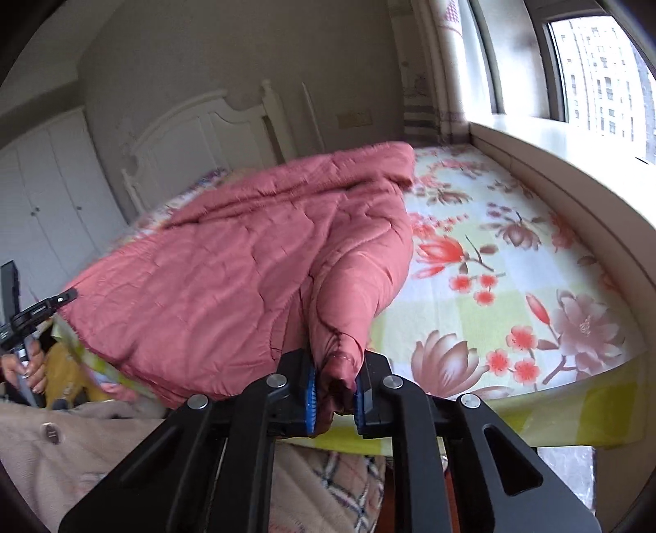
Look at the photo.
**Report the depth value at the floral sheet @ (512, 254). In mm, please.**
194 mm.

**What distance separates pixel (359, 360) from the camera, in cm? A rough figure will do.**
9 cm.

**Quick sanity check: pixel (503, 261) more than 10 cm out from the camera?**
Yes.

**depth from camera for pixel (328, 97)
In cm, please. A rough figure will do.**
104 cm.

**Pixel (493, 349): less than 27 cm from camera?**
Yes.

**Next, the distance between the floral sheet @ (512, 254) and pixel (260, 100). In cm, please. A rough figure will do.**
137 cm.

